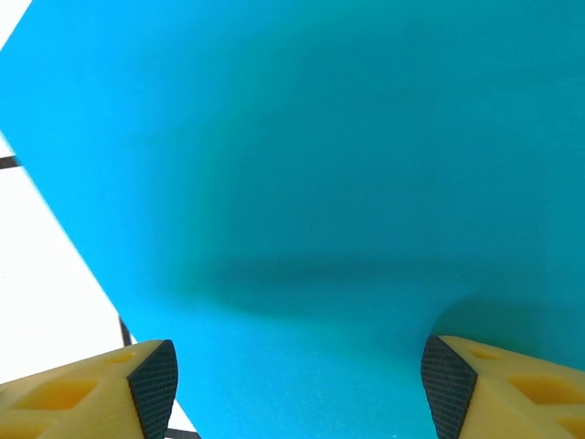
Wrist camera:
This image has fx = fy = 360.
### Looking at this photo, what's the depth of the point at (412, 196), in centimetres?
9.0 centimetres

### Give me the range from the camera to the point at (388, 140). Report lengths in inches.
3.5 inches

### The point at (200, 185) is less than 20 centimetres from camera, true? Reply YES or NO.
YES

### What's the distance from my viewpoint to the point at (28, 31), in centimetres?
11.7 centimetres

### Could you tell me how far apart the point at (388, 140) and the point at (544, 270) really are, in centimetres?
4.7 centimetres

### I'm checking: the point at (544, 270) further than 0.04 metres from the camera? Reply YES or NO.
YES

